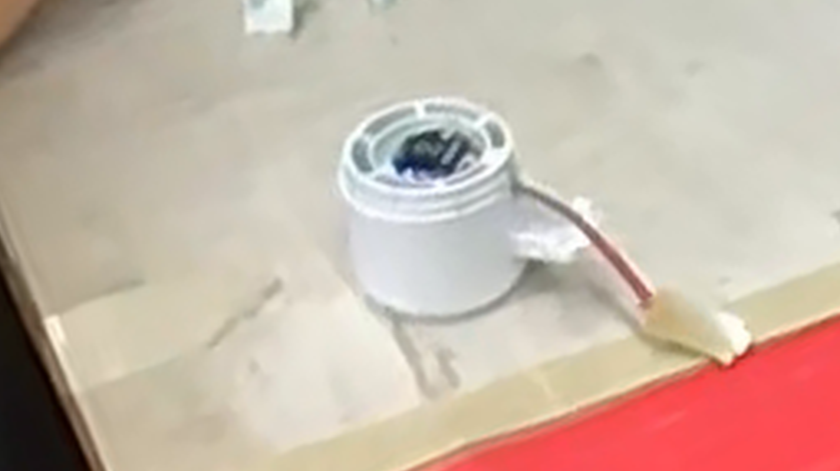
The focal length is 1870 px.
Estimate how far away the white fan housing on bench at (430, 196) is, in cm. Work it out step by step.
Endpoints: (430, 98), (430, 321)
True span ≈ 7.4 cm
Apparent span = 321 − 98 = 223 px
Distance from the camera = focal length × true span ÷ apparent span = 1870 × 7.4 ÷ 223 = 62.1 cm
